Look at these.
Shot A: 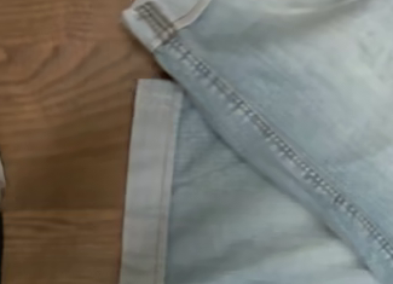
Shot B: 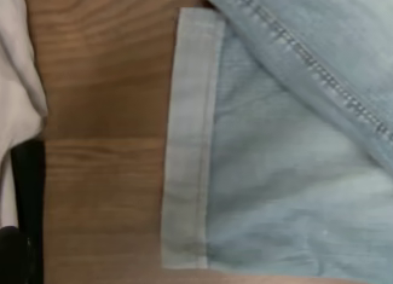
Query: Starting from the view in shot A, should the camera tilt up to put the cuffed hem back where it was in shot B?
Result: no
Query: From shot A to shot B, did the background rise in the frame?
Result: yes
